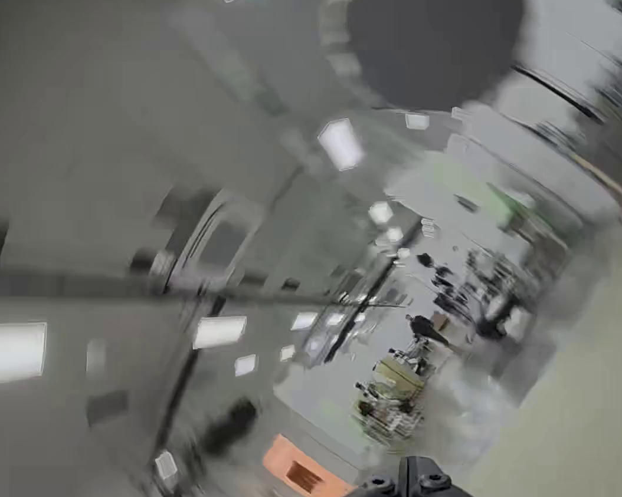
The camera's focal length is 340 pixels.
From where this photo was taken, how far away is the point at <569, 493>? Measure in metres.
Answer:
roughly 0.39m
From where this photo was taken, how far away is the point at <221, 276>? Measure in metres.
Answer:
roughly 4.08m
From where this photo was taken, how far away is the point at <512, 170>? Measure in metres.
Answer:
roughly 3.37m
